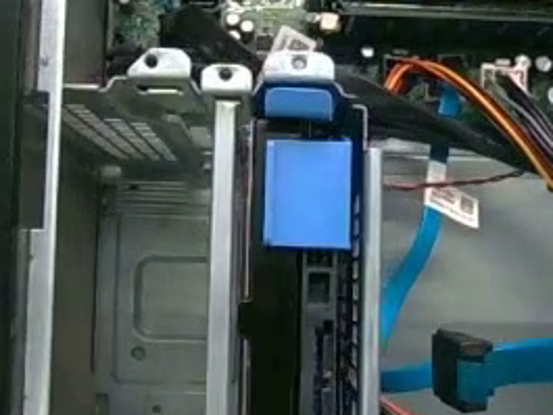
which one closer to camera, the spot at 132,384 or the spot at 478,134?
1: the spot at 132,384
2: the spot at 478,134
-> 2
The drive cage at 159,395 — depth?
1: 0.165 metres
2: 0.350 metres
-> 2
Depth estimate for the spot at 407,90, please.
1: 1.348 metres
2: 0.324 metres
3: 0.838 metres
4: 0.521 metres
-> 2
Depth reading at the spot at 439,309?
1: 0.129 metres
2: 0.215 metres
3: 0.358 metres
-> 3
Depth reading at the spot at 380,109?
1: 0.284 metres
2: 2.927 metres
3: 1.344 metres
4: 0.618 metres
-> 1
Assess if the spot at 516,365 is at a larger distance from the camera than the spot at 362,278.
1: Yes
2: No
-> 2
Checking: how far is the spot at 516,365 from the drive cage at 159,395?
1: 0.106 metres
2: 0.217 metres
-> 2
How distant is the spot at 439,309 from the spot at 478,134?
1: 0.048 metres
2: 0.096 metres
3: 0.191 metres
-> 2
